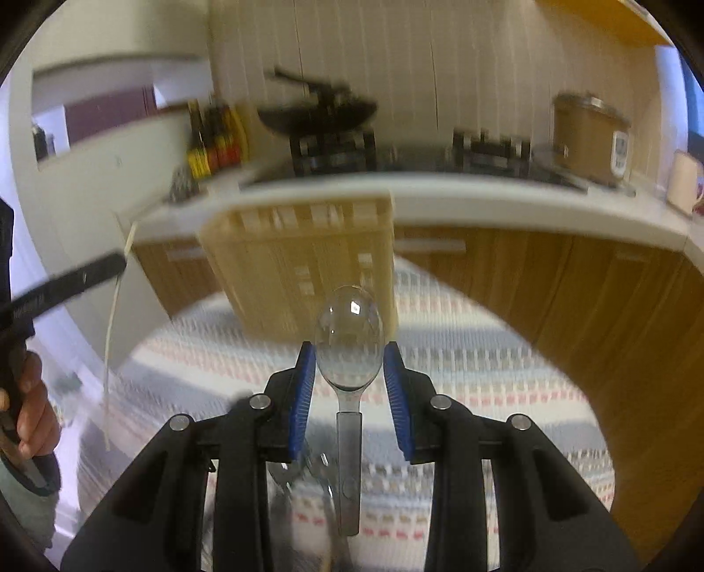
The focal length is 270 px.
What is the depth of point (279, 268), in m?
0.24
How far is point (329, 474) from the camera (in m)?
0.19
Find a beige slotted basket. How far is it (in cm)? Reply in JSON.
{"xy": [277, 261], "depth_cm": 23.1}
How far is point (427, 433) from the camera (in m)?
0.07
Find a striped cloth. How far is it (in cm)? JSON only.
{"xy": [199, 362], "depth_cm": 29.7}
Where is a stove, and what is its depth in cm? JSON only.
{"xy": [350, 152], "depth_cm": 61.4}
